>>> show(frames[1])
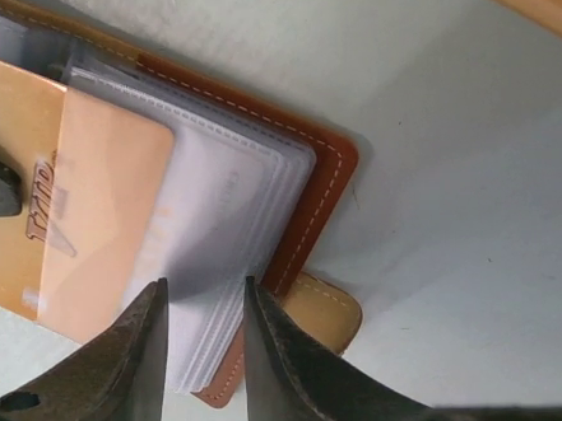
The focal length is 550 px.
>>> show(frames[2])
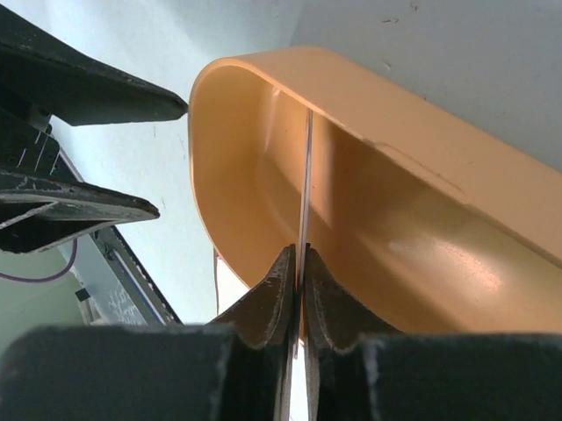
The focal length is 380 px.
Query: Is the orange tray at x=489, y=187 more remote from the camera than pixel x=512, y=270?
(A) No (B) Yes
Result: A
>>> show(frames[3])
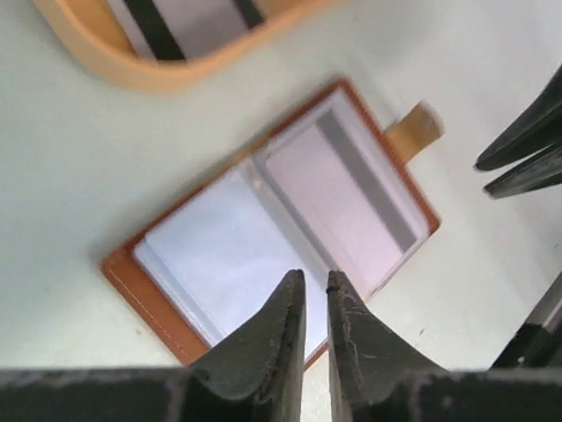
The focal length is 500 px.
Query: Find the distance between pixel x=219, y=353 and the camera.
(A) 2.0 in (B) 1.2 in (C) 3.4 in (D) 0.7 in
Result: C
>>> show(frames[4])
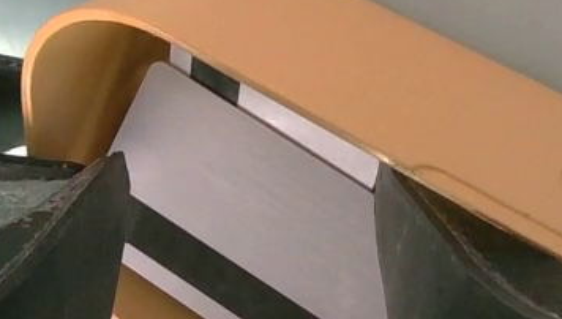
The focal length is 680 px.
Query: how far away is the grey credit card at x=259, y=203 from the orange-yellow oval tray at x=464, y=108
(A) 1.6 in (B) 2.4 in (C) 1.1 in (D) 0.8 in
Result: B
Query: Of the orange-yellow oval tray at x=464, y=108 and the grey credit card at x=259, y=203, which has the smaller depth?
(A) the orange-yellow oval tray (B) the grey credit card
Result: A
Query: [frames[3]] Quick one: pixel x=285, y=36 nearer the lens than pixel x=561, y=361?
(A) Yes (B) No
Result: A
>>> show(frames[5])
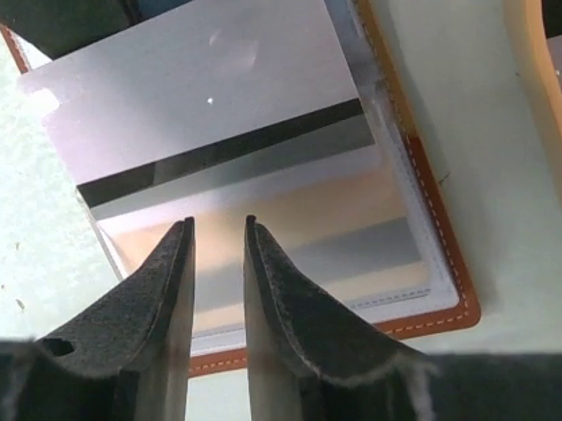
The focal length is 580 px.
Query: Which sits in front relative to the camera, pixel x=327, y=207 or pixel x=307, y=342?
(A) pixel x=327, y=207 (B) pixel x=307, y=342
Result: B
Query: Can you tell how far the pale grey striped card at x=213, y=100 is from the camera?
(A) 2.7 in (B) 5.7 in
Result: B
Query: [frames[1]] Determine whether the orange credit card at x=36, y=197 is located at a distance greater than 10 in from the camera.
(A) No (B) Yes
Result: A
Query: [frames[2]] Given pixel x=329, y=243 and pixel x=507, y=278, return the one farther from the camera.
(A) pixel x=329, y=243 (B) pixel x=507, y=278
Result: A
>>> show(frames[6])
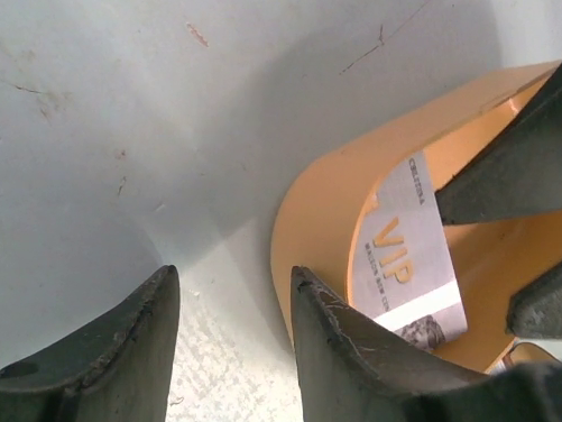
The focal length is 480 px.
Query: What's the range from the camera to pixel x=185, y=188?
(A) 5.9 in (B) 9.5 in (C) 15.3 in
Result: A
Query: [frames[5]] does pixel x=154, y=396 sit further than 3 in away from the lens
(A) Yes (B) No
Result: B
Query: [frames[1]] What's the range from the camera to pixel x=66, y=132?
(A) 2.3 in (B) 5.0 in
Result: B
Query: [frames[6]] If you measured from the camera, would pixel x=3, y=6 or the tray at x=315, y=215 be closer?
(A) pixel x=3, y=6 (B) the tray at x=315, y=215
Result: A
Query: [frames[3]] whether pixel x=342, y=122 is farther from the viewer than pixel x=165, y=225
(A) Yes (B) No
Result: A
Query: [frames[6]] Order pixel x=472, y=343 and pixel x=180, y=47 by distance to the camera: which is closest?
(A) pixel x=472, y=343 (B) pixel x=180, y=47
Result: B
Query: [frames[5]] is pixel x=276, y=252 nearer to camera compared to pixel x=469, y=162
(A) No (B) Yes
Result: B
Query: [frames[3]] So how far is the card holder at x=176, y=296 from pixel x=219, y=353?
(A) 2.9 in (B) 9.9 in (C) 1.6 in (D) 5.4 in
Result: D
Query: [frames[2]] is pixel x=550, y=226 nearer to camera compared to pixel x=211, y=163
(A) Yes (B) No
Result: A
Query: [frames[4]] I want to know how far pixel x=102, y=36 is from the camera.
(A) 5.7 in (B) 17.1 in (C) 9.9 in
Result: A
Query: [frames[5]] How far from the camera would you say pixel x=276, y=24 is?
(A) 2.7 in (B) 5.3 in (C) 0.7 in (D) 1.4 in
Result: B
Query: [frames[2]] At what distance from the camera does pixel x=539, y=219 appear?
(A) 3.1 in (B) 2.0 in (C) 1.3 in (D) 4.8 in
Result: A
